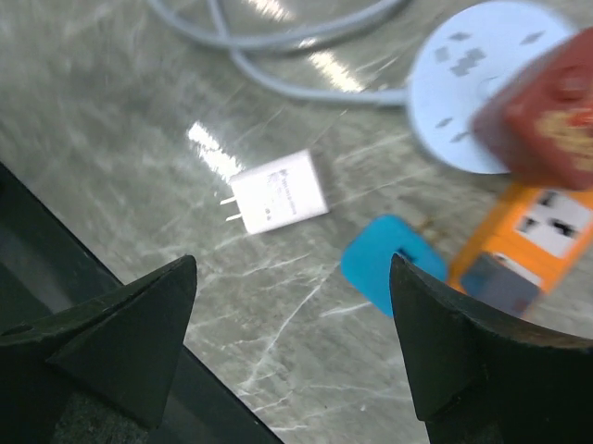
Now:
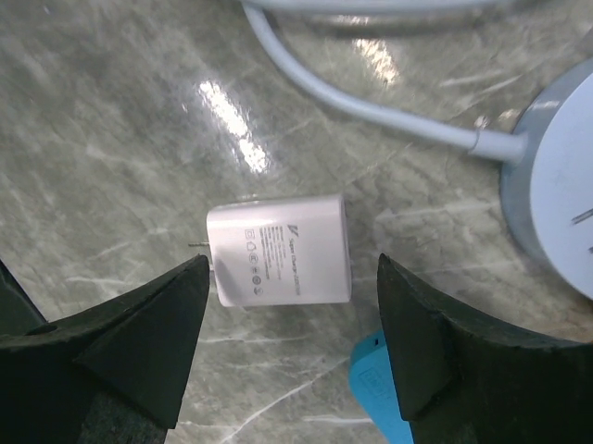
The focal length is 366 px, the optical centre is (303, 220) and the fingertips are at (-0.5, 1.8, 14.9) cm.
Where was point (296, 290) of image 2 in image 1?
[292, 211]
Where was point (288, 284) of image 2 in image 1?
[287, 208]
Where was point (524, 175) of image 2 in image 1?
[409, 108]
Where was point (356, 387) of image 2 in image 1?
[351, 276]
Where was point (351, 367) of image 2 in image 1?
[343, 263]
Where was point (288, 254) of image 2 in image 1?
[282, 189]
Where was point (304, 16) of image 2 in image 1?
[265, 48]
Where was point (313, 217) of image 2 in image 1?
[294, 163]
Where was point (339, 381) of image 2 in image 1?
[338, 280]
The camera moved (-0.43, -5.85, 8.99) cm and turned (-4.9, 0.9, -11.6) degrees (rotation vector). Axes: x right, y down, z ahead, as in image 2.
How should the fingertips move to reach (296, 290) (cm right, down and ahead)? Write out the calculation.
Same point in image 1: (292, 211)
Lens distortion: small
Corrected for the turn = (292, 211) rotated by (4.9, -0.9, 11.6) degrees = (291, 177)
Shift in y = 177 − 290 = -113 px
Pixels from centre = 177 − 220 = -43 px
Depth = (focal length × move down − pixels from centre × move ahead) / shift = (366 × (-5.85) − (-43) × 8.99) / (-113) = (-2141.1 − (-386.57)) / (-113) = -1754.53 / (-113) = 15.5 cm
Right of the camera = (x − centre x) × depth / focal length = (296 − 303) × 15.5 / 366 = -0.3 cm
Down from the camera = (y − centre y) × depth / focal length = (290 − 220) × 15.5 / 366 = 3.0 cm
Offset = (right, down, depth) − fingertips = (-0.3, 3.0, 15.5) − (-0.5, 1.8, 14.9) = (0.2, 1.2, 0.6) cm
Between the fingers? maybe
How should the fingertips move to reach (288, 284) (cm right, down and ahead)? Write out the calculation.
Same point in image 1: (287, 208)
Lens distortion: small
Corrected for the turn = (287, 208) rotated by (4.9, -0.9, 11.6) degrees = (287, 173)
Shift in y = 173 − 284 = -111 px
Pixels from centre = 173 − 220 = -47 px
Depth = (focal length × move down − pixels from centre × move ahead) / shift = (366 × (-5.85) − (-47) × 8.99) / (-111) = (-2141.1 − (-422.53)) / (-111) = -1718.57 / (-111) = 15.5 cm
Right of the camera = (x − centre x) × depth / focal length = (288 − 303) × 15.5 / 366 = -0.6 cm
Down from the camera = (y − centre y) × depth / focal length = (284 − 220) × 15.5 / 366 = 2.7 cm
Offset = (right, down, depth) − fingertips = (-0.6, 2.7, 15.5) − (-0.5, 1.8, 14.9) = (-0.1, 0.9, 0.6) cm
Between the fingers? maybe
